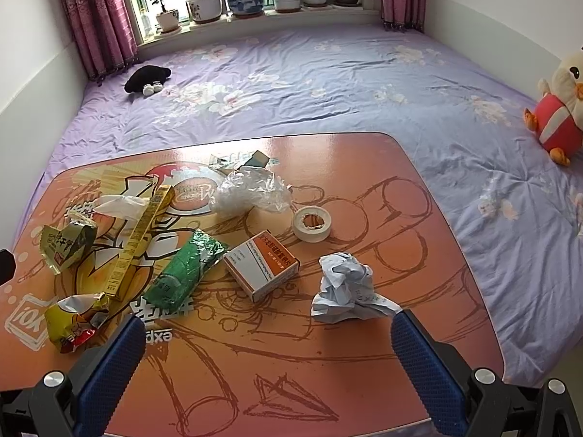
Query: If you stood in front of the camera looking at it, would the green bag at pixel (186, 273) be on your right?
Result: yes
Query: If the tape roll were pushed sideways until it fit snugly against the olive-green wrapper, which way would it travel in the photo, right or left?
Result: left
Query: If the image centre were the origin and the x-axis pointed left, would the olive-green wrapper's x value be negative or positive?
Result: positive
